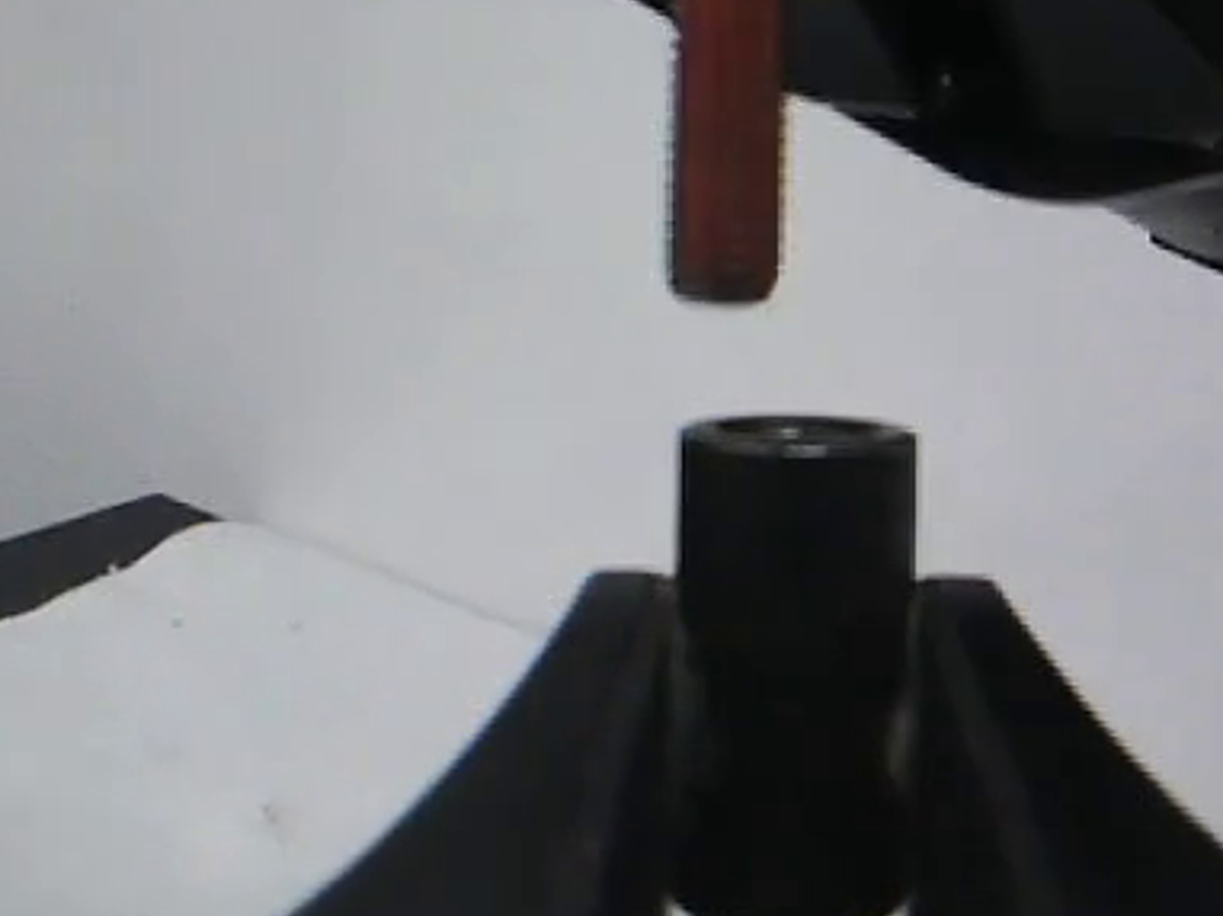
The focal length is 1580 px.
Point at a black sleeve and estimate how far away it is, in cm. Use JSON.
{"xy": [798, 603], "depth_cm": 10.6}
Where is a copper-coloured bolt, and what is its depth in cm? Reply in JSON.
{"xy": [725, 30], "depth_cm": 11.8}
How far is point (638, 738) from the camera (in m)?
0.095
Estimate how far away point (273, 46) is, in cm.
77.5
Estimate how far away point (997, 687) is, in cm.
9.7
